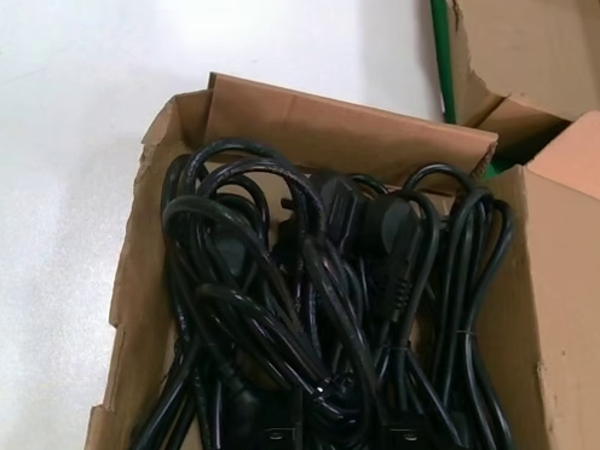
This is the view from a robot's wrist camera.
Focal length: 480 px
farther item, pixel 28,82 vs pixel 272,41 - Pixel 272,41
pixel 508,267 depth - 27.6 centimeters
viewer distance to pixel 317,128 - 27.4 centimeters
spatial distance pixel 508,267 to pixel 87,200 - 24.5 centimeters
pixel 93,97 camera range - 29.1 centimeters
